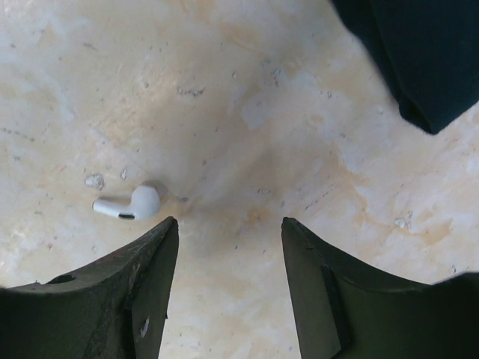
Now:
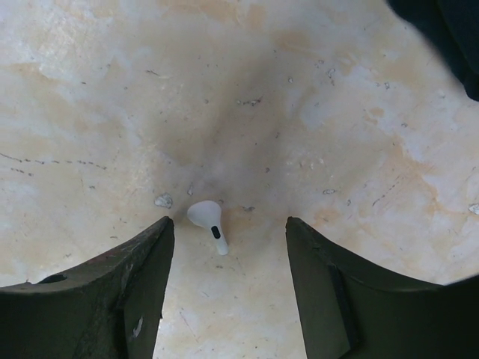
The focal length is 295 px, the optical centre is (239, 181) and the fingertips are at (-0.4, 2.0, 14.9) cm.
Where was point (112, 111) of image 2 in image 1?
[44, 80]
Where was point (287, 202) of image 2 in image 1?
[222, 197]
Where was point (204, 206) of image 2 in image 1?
[145, 192]
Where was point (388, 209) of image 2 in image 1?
[319, 214]
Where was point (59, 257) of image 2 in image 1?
out of view
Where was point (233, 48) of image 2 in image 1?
[178, 35]
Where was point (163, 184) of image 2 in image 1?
[95, 164]
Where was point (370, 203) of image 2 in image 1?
[303, 206]
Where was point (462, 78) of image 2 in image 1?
[397, 98]
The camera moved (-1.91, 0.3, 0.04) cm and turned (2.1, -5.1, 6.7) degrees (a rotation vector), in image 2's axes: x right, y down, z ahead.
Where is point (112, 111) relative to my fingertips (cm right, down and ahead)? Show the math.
In image 1: (44, 80)
Lens distortion: small
Corrected for the turn = (44, 80) rotated by (-2.1, 5.1, -6.7) degrees = (72, 117)
Disparity in x = 72 - 112 = -40 px
Pixels from centre = 72 - 239 = -167 px
Depth = (focal length × move right - pixels from centre × move ahead) / disparity = (295 × (-1.91) - (-167) × 0.04) / (-40) = (-563.45 - (-6.68)) / (-40) = -556.77 / (-40) = 13.9 cm
Right of the camera = (x - centre x) × depth / focal length = (112 - 239) × 13.9 / 295 = -6.0 cm
Down from the camera = (y - centre y) × depth / focal length = (111 - 181) × 13.9 / 295 = -3.3 cm
From the fingertips = (right, down, depth) - fingertips = (-6.0, -3.3, 13.9) - (-0.4, 2.0, 14.9) = (-5.6, -5.3, -1.0) cm
Between the fingers? no
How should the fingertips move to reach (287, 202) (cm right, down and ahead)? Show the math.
In image 1: (222, 197)
Lens distortion: small
Corrected for the turn = (222, 197) rotated by (-2.1, 5.1, -6.7) degrees = (251, 208)
Disparity in x = 251 - 287 = -36 px
Pixels from centre = 251 - 239 = 12 px
Depth = (focal length × move right - pixels from centre × move ahead) / disparity = (295 × (-1.91) - 12 × 0.04) / (-36) = (-563.45 - 0.48) / (-36) = -563.93 / (-36) = 15.7 cm
Right of the camera = (x - centre x) × depth / focal length = (287 - 239) × 15.7 / 295 = 2.6 cm
Down from the camera = (y - centre y) × depth / focal length = (202 - 181) × 15.7 / 295 = 1.1 cm
From the fingertips = (right, down, depth) - fingertips = (2.6, 1.1, 15.7) - (-0.4, 2.0, 14.9) = (3.0, -0.9, 0.8) cm
Between the fingers? maybe
